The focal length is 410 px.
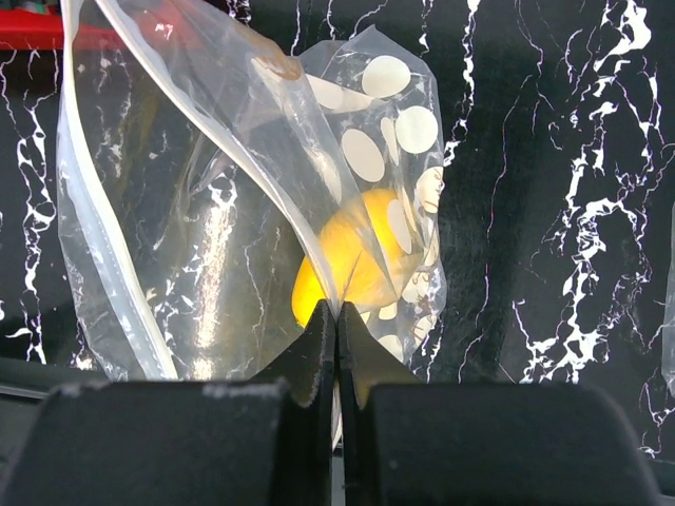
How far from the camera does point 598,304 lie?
0.344m

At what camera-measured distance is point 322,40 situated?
326 millimetres

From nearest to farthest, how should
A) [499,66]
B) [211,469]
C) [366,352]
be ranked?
[211,469] < [366,352] < [499,66]

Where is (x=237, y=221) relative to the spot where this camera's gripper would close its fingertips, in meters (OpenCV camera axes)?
(-0.085, -0.049, 0.195)

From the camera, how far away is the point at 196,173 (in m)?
0.338

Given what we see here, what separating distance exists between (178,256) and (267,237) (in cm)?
7.7

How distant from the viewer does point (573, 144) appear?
0.329 meters

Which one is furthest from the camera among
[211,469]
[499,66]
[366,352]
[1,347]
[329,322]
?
[1,347]

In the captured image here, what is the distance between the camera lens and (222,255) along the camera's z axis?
0.348 meters

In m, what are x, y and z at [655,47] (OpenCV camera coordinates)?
(0.245, -0.164, 0.319)

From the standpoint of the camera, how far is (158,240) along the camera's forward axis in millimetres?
345

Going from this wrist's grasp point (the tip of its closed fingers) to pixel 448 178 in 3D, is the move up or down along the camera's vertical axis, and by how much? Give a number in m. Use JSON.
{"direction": "up", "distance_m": 0.084}

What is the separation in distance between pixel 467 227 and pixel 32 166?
369 mm

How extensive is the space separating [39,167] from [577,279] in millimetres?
462

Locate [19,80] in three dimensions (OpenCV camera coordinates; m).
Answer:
(-0.266, -0.146, 0.337)

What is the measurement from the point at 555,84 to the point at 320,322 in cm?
31.2

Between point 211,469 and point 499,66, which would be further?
point 499,66

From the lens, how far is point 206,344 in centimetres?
35.8

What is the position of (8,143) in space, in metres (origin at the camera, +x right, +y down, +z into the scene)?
(-0.280, -0.096, 0.344)

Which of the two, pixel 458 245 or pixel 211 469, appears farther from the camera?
pixel 458 245

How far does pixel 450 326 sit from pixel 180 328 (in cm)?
23.2

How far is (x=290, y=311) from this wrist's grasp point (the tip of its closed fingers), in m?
0.210

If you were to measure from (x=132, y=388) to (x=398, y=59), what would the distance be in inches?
13.35

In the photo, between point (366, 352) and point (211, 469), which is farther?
point (366, 352)

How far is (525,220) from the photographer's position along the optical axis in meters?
0.338

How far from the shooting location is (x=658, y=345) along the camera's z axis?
1.136ft

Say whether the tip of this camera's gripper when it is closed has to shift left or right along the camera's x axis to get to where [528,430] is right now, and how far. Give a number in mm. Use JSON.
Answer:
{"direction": "right", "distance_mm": 16}
